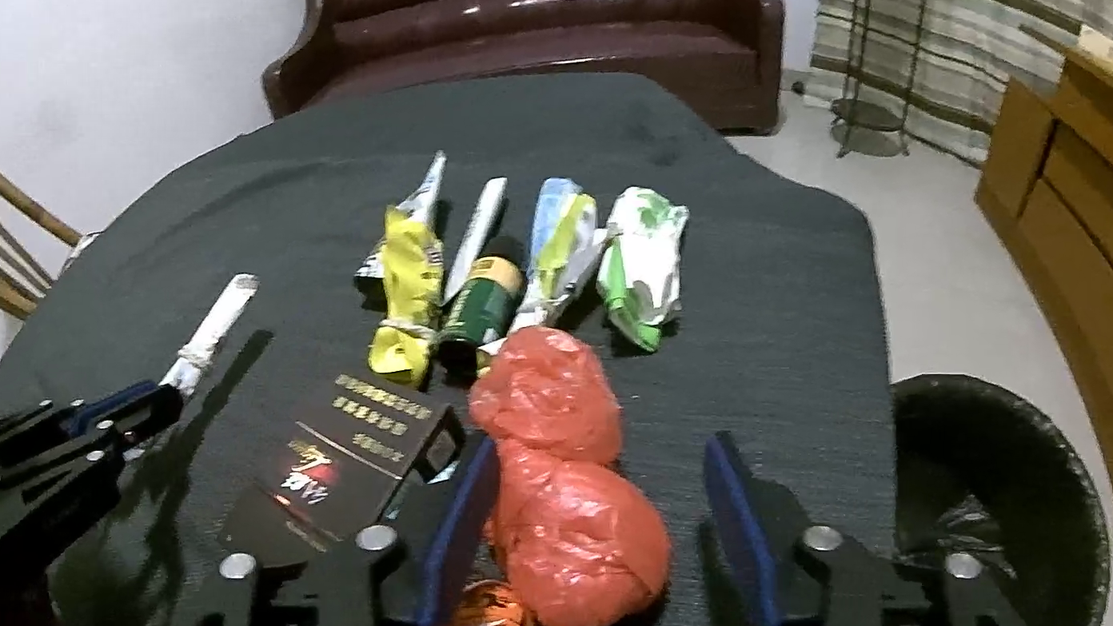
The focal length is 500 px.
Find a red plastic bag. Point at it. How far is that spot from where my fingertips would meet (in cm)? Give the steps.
Where the fingertips would meet: pixel (608, 460), depth ~ 12.9 cm
Red plastic bag: pixel (546, 396), depth ~ 12.8 cm
Forward = object depth - fingertip depth = 12.8 - 12.9 = -0.1 cm
Right of the fingertips ~ -1.6 cm
Down from the fingertips ~ -1.8 cm
Distance = sqrt(forward**2 + right**2 + down**2) = sqrt((-0.1)**2 + (-1.6)**2 + (-1.8)**2) = 2.4 cm
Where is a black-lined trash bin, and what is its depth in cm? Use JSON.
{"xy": [995, 485], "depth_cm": 29.0}
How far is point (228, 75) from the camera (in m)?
1.360
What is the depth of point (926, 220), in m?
1.281
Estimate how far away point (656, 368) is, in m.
0.190
